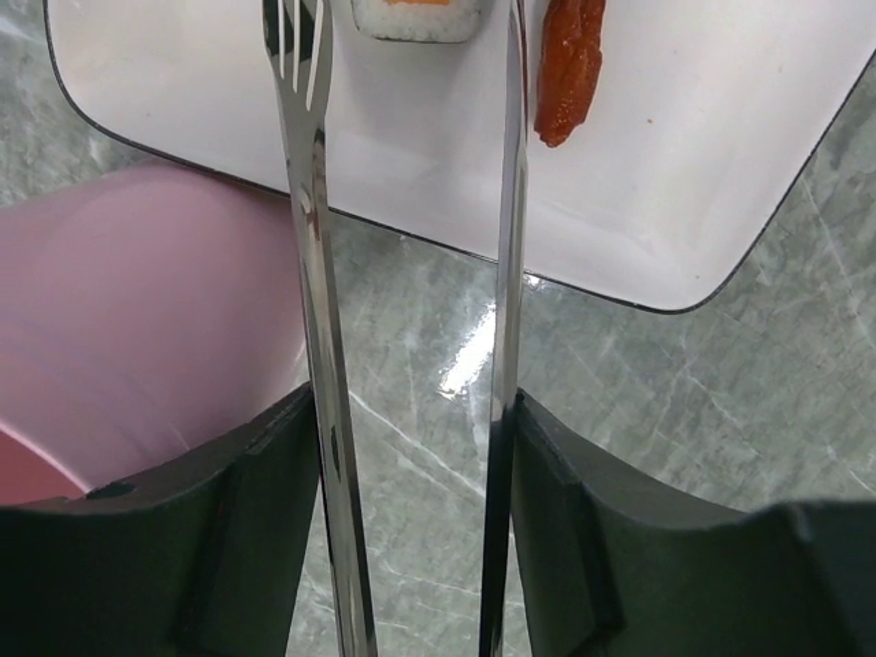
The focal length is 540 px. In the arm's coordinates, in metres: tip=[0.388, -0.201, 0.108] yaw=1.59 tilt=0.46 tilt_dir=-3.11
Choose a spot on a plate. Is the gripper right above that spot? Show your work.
Plate: pixel (719, 95)
Where the gripper would land: (426, 282)
Offset right in the picture ≈ 0.105 m
Offset up in the picture ≈ 0.077 m
Picture right, in the arm's axes = (cos(yaw), sin(yaw)) = (cos(1.59), sin(1.59)) = (-0.019, 1.000)
Picture up, in the arm's axes = (-sin(yaw), cos(yaw)) = (-1.000, -0.019)
Move = offset right × picture right + offset up × picture up = 0.105 × (-0.019, 1.000) + 0.077 × (-1.000, -0.019) = (-0.079, 0.104) m
Target = tip + move = (0.388, -0.201) + (-0.079, 0.104) = (0.309, -0.097) m
Distance to move = √((-0.079)² + 0.104²) = 0.131 m
Lined up (within 0.02 m)? 0.131 ≥ 0.02, so no
